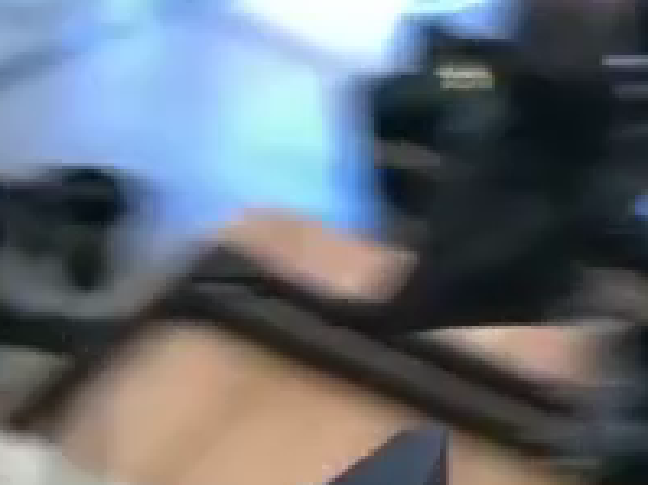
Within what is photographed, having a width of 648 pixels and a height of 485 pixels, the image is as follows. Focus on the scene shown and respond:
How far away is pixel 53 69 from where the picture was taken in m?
3.29

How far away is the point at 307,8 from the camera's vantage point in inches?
161.93

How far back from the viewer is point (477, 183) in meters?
0.42

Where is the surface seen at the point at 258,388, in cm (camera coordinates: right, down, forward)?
(-4.2, 10.4, 76.3)

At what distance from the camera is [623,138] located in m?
0.42

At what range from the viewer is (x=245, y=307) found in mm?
824

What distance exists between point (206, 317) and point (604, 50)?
476mm

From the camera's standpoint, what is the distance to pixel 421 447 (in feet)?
0.32

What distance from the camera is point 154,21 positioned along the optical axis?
375.7cm

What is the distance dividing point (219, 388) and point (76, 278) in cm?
44.4

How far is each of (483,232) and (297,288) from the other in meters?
0.46

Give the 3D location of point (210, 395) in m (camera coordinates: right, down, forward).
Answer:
(-0.074, 0.105, 0.748)

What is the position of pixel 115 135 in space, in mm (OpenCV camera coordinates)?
(-533, -282, 2992)

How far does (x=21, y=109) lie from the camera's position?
301.8 cm

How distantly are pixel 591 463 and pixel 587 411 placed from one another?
59 millimetres

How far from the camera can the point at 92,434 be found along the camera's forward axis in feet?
2.30

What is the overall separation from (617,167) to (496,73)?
64 millimetres
